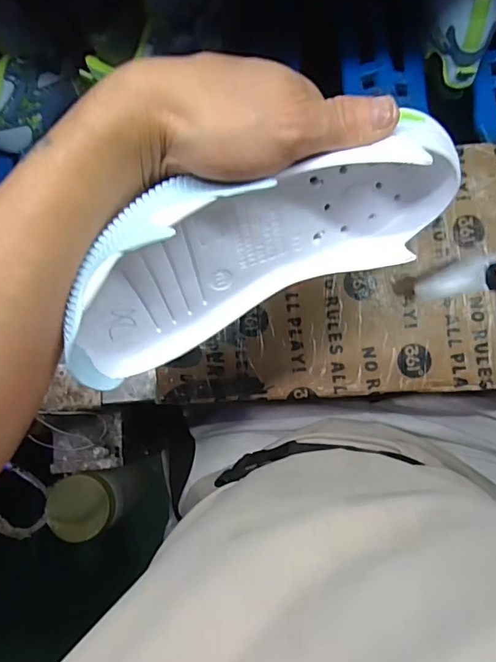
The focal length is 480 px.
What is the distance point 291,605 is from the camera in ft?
0.699

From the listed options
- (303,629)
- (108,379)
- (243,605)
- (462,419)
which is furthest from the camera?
(462,419)

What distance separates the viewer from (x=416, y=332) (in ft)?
1.581

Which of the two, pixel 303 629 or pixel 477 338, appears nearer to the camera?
pixel 303 629

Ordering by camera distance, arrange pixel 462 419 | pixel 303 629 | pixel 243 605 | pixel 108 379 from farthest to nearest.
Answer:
pixel 462 419, pixel 108 379, pixel 243 605, pixel 303 629

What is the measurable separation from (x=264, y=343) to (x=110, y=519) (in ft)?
0.873

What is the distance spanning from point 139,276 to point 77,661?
0.185 m

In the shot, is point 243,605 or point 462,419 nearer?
point 243,605

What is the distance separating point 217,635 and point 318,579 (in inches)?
2.10

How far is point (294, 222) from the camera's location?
0.279 m

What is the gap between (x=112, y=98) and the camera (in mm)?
213

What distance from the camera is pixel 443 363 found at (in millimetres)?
475

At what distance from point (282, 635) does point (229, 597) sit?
0.037 meters

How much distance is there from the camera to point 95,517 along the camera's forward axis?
529 mm

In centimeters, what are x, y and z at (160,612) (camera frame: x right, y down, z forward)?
(-4.3, 13.7, 22.9)

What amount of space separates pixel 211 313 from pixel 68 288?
9.1 centimetres

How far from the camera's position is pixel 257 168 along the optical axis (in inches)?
9.02

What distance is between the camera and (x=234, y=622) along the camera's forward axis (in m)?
0.212

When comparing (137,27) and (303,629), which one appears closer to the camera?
(303,629)

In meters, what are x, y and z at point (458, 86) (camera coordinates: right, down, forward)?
(0.222, -0.256, 0.523)

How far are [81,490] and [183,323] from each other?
337mm

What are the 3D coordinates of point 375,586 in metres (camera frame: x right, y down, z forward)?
(0.059, 0.117, 0.216)

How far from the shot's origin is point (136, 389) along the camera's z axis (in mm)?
510
